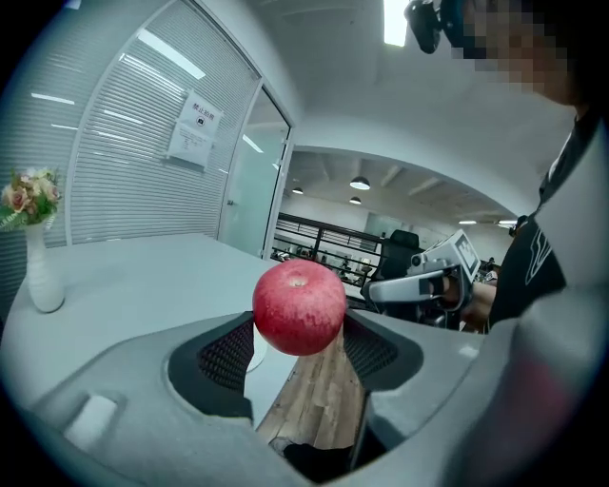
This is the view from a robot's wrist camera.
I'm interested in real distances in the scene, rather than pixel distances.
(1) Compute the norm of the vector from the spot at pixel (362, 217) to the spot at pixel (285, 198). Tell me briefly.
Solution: 2.489 m
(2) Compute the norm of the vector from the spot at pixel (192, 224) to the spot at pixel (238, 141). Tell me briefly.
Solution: 0.828 m
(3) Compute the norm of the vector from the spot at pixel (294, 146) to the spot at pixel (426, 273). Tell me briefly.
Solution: 2.549 m
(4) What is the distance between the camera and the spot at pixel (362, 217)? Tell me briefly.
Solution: Somewhere near 4.120 m.
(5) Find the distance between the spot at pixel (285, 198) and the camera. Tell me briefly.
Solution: Its depth is about 4.590 m.
